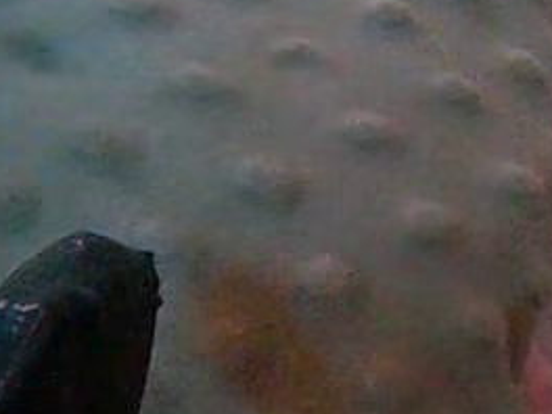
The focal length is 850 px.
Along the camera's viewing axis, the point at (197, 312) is 12.2 cm out.
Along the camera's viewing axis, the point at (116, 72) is 13.4 cm out.
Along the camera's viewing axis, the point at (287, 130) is 13.1 cm out.
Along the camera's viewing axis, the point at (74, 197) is 12.6 cm out.
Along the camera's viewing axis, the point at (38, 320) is 7.5 cm out.
